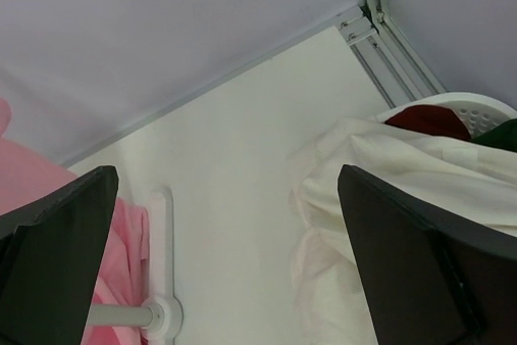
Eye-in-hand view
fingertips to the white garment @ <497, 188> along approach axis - 3.5 inches
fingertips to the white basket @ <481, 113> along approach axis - 8.4 inches
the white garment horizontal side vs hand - Right
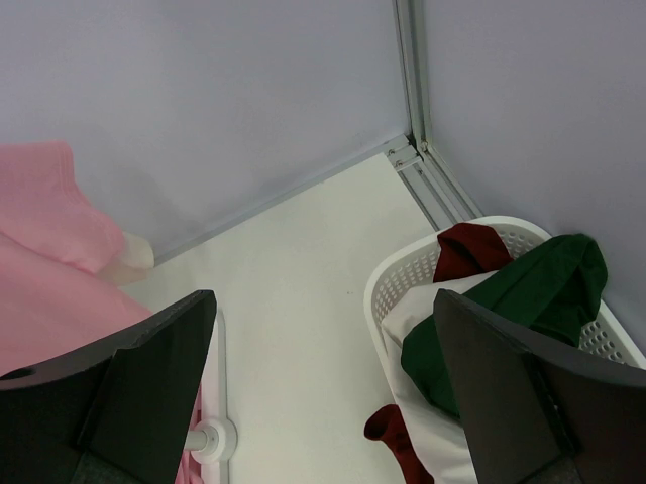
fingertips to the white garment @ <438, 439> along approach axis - 0.7 inches
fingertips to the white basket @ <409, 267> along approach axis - 9.1 inches
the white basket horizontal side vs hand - Right
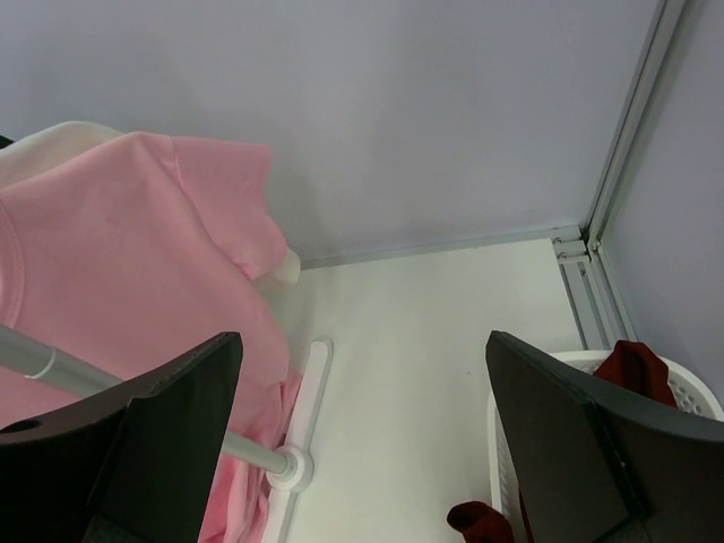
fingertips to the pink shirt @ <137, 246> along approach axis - 6.5 inches
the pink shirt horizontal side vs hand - Left
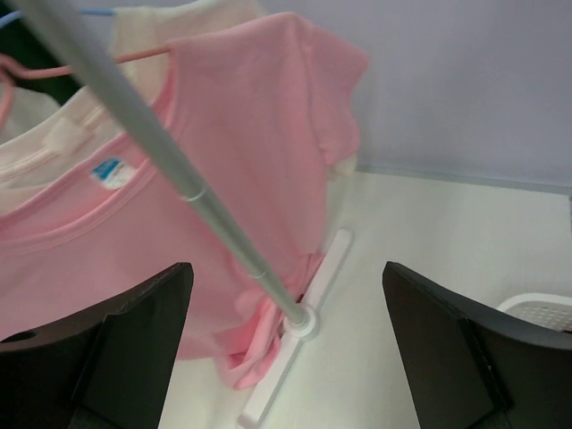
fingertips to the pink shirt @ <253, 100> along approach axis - 7.9 inches
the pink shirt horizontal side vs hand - Left
